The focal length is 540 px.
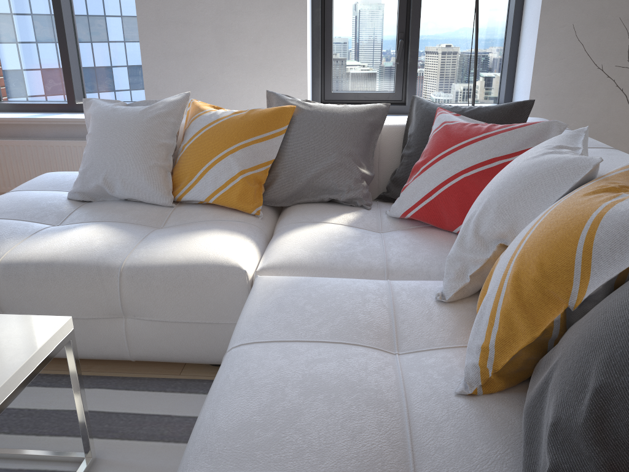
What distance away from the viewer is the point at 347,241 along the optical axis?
1838 mm

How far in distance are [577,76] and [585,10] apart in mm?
349

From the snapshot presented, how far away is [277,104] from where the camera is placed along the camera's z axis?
234 cm

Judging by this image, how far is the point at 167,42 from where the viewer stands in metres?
3.22

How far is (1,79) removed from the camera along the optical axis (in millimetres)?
3833

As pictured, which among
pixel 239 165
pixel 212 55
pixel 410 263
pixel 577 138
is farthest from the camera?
pixel 212 55

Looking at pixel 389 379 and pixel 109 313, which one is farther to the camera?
pixel 109 313

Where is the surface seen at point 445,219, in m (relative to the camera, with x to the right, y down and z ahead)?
(0.46, -0.06, 1.91)

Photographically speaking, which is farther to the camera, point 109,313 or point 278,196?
point 278,196

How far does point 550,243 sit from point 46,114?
358 cm

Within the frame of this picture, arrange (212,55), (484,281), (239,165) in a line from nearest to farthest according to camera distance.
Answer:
(484,281) < (239,165) < (212,55)

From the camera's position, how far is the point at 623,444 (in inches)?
26.1

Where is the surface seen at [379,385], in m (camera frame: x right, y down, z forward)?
(0.13, 0.30, 1.09)

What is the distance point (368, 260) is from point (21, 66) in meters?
3.29

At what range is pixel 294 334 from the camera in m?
1.29

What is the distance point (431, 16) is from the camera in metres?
3.50

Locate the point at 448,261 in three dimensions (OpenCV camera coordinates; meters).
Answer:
(0.35, 0.07, 1.44)

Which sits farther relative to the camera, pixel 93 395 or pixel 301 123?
pixel 301 123

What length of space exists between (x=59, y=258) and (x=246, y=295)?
0.62 meters

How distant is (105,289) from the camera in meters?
1.72

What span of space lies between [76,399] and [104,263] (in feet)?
1.60

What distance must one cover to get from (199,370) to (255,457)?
3.37ft

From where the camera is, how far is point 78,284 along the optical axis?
5.66 feet
